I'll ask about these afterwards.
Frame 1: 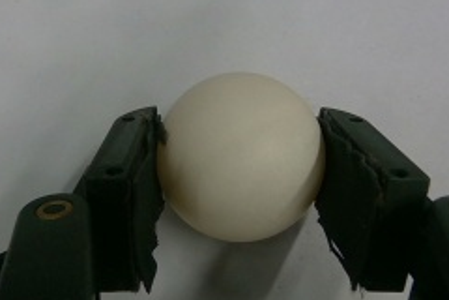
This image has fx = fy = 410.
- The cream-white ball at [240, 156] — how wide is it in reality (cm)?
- about 3.2 cm
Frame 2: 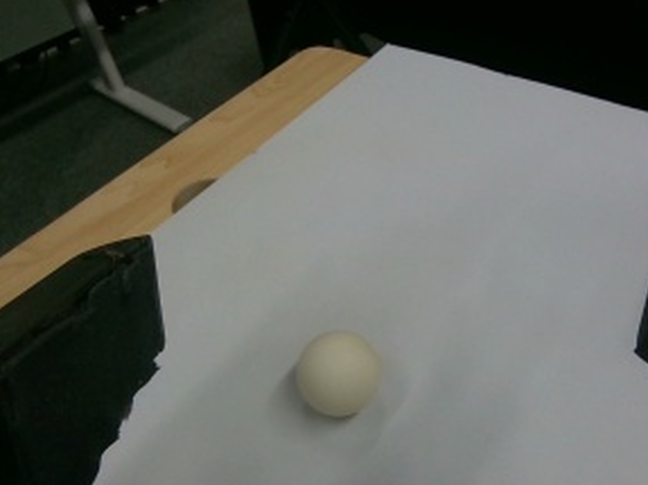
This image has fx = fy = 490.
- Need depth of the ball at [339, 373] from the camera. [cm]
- about 21.8 cm
